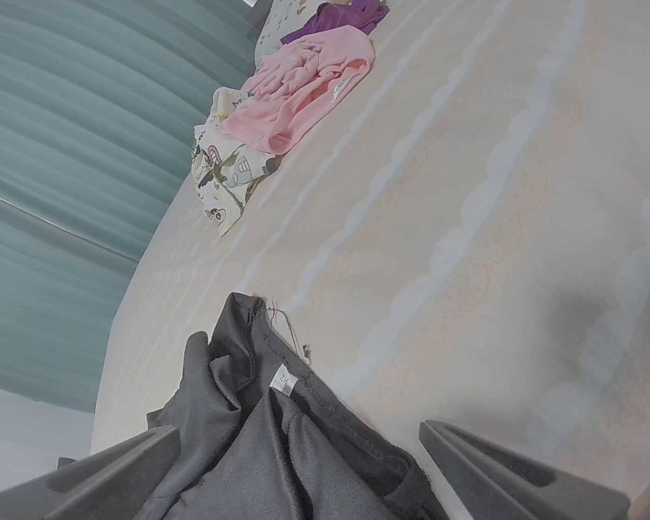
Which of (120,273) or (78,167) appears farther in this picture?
(120,273)

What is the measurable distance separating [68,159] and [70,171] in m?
0.07

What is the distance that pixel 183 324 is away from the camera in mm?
316

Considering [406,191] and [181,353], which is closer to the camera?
[406,191]

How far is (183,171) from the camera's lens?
143.7 centimetres

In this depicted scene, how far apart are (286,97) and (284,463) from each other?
0.40m

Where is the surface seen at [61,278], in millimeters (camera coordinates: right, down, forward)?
(-1688, 53, 1199)

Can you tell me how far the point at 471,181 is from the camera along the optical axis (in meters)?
0.13

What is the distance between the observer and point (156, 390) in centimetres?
29.2

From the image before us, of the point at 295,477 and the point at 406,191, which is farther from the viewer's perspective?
the point at 406,191

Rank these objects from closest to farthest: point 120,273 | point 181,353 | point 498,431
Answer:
point 498,431 < point 181,353 < point 120,273

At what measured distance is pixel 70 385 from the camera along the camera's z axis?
4.566 feet

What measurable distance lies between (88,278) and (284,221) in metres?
1.83

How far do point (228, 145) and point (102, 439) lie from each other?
0.79 meters

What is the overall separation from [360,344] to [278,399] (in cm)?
6.2

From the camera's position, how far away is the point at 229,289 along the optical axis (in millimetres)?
262

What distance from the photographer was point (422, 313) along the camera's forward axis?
11.8cm

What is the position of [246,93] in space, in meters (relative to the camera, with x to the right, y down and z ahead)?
(-0.126, -0.292, 0.409)

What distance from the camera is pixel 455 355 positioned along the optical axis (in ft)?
0.32

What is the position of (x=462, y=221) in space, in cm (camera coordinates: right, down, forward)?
(6.8, -2.0, 12.5)

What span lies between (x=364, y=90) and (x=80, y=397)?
9.067 feet

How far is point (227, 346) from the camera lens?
0.622 feet

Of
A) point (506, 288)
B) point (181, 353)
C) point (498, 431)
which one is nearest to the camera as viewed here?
point (498, 431)
